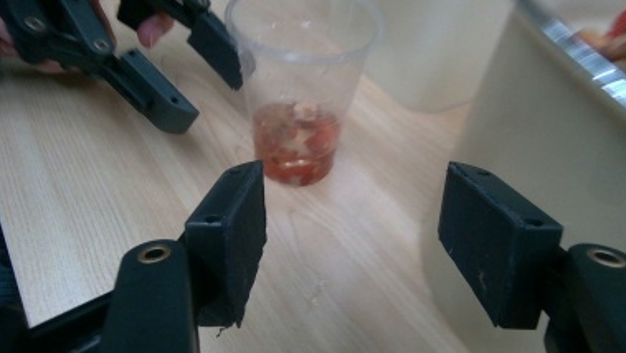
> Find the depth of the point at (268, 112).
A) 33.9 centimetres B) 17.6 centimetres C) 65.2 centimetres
B
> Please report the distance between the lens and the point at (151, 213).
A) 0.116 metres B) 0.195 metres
B
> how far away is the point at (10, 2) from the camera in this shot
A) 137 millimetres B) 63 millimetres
A
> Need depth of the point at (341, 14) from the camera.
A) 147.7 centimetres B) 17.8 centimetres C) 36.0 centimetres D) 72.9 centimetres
B
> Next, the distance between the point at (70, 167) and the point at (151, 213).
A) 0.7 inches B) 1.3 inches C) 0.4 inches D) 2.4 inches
D
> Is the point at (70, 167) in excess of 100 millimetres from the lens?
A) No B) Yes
B
